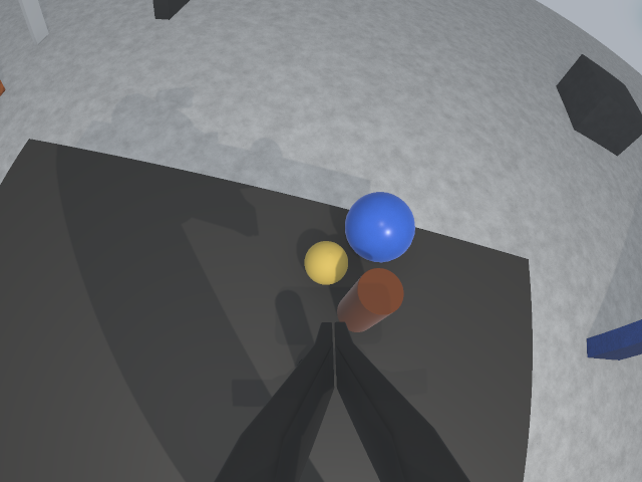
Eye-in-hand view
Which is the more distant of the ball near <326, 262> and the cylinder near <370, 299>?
ball
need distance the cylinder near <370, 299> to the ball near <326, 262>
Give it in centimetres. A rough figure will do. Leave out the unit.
6
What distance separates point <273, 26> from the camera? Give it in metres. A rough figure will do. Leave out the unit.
1.57
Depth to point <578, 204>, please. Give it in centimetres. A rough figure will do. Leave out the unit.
143
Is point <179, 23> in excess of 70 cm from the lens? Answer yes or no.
Yes
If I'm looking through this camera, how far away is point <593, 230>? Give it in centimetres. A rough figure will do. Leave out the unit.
138
